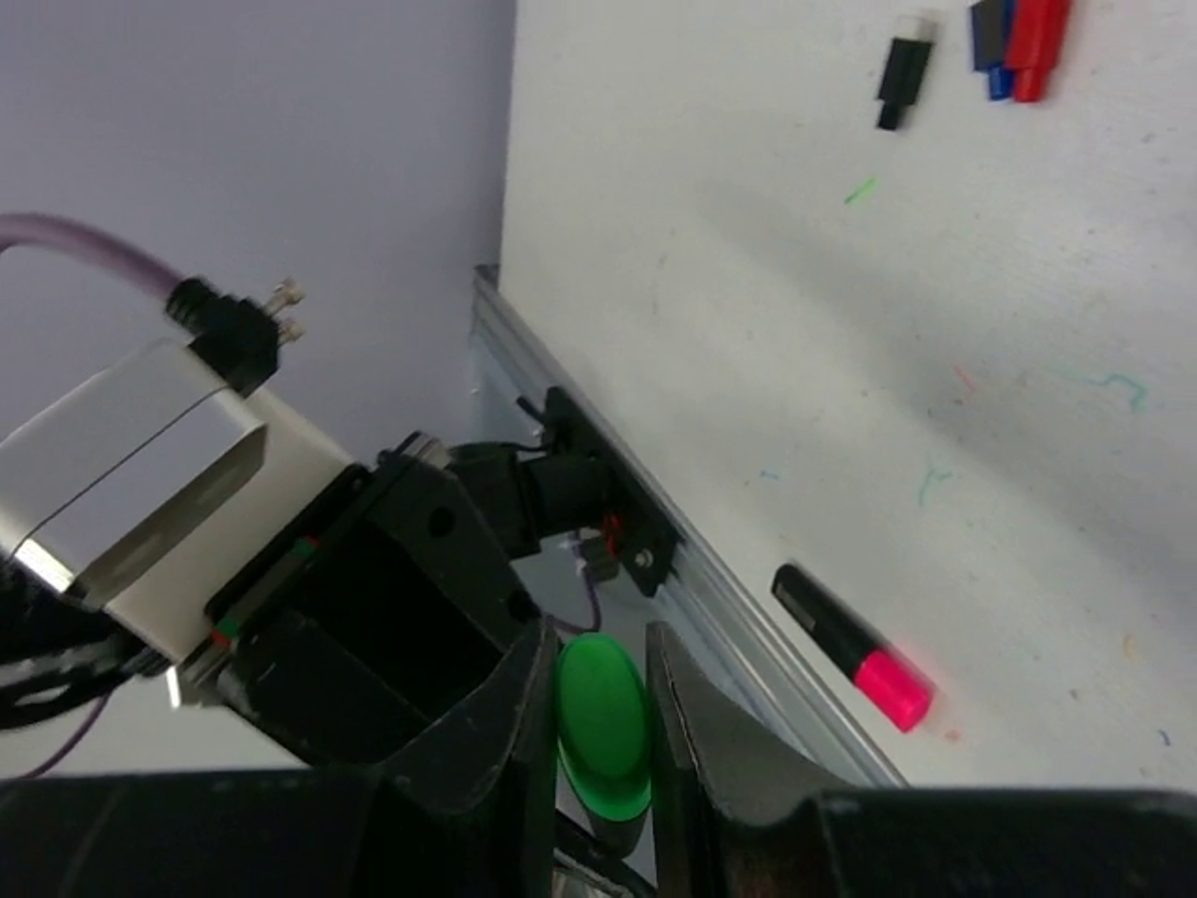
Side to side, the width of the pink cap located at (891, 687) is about 1.0 in.
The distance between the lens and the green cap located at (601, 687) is 5.0 in.
